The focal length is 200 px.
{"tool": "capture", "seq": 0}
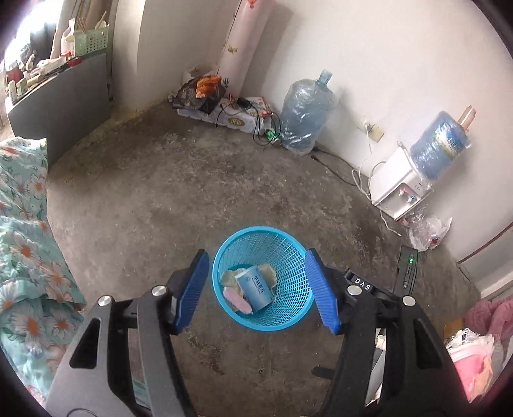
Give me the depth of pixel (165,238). around 60.0 cm
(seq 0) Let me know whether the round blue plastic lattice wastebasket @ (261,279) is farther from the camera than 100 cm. no
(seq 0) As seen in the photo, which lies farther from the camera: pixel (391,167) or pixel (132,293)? pixel (391,167)
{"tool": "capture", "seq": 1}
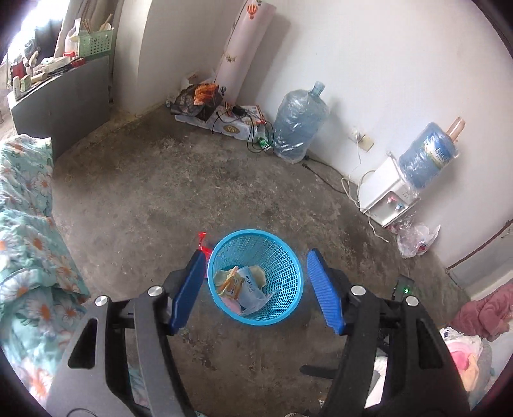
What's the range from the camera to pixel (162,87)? around 94.5 cm
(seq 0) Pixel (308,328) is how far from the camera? around 56.9 cm
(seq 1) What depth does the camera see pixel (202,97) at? around 87.5 cm
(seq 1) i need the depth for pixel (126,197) around 64.8 cm
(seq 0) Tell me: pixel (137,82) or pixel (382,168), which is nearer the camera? pixel (137,82)
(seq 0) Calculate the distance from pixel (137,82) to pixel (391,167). around 153.4 cm
